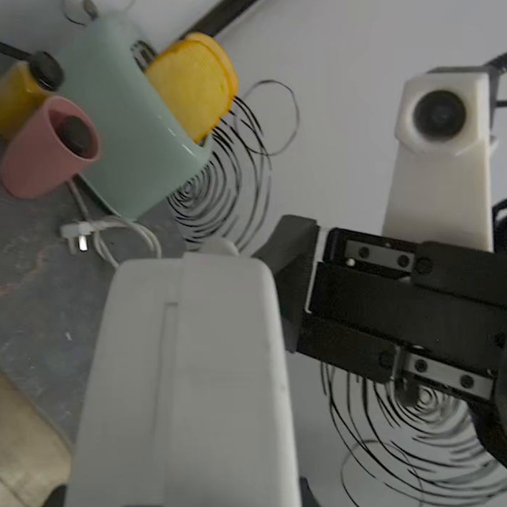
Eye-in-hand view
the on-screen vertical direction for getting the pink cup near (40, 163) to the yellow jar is up
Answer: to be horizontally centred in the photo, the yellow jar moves right.
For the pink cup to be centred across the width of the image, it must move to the right.
